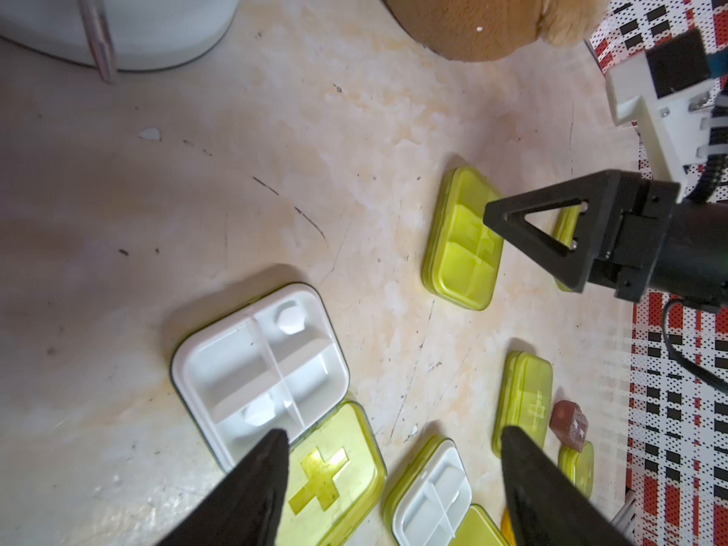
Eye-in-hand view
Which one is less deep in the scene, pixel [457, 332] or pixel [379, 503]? Pixel [379, 503]
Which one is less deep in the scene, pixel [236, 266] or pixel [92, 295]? Pixel [92, 295]
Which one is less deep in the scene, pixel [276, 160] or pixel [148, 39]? Pixel [148, 39]
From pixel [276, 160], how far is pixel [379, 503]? 212 millimetres
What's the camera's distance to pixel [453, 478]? 224 millimetres
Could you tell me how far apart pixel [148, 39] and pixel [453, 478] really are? 286 millimetres
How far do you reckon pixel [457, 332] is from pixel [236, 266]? 177 millimetres
